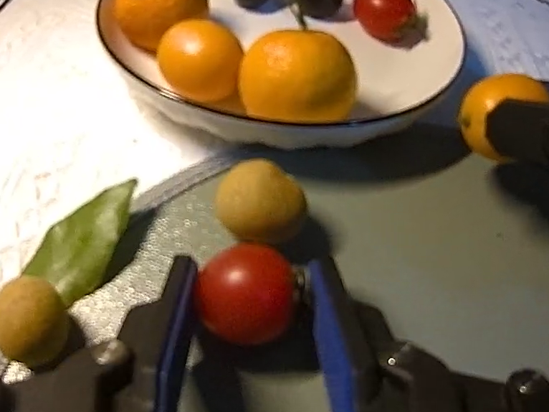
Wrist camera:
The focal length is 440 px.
Operator: If the green leaf had been mistakenly moved to exactly where the red cherry tomato seen at x=247, y=292 is, which way would it need to go back in the image, right or left?
Robot: left
Operator: Moving the green leaf which way, left or right, would make it more off-centre in the picture?
Robot: left
